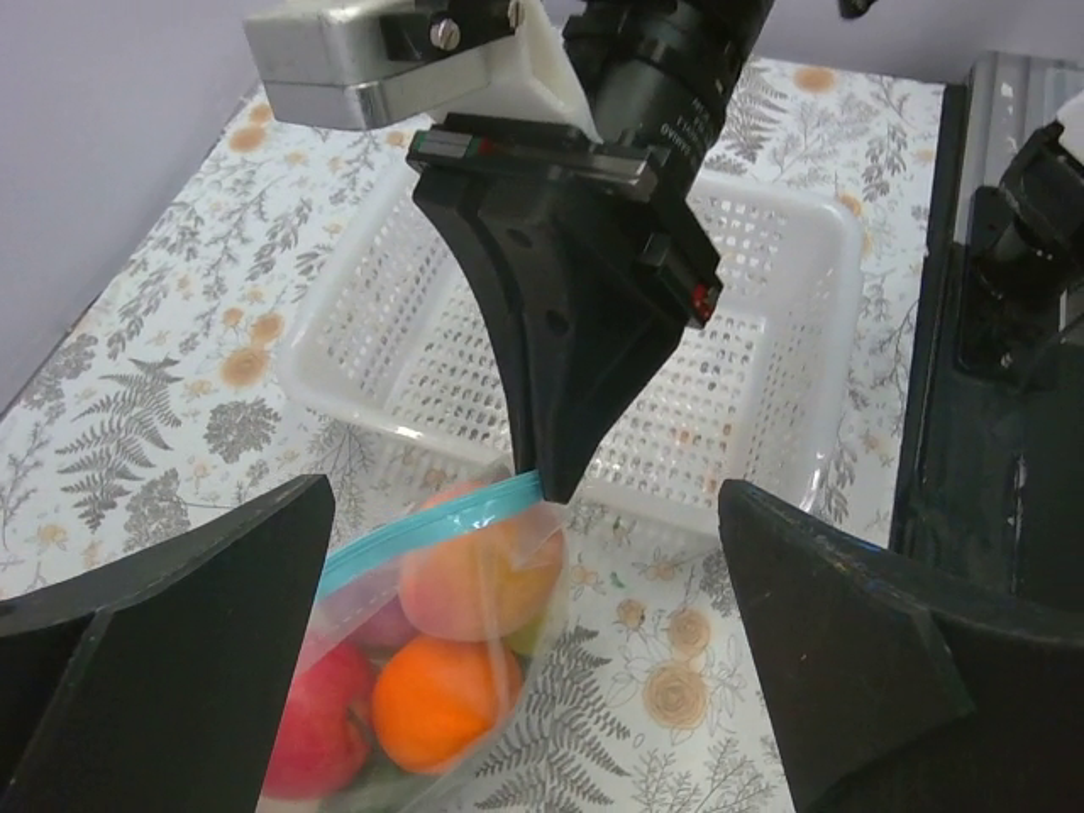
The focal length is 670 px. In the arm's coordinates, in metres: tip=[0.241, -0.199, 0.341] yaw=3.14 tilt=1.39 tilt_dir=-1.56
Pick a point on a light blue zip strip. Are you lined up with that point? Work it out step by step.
Light blue zip strip: pixel (502, 500)
Spot straight below the gripper: (568, 684)
Offset right in the picture ≈ -0.015 m
Offset up in the picture ≈ 0.031 m
Picture right, in the arm's axes = (cos(yaw), sin(yaw)) = (cos(3.14), sin(3.14)) = (-1.000, 0.002)
Picture up, in the arm's axes = (-sin(yaw), cos(yaw)) = (-0.002, -1.000)
Move = offset right × picture right + offset up × picture up = -0.015 × (-1.000, 0.002) + 0.031 × (-0.002, -1.000) = (0.015, -0.031) m
Target = tip + move = (0.241, -0.199) + (0.015, -0.031) = (0.256, -0.230) m
Distance to move = √(0.015² + (-0.031)²) = 0.034 m
Lined up (within 0.02 m)? 0.034 ≥ 0.02, so no
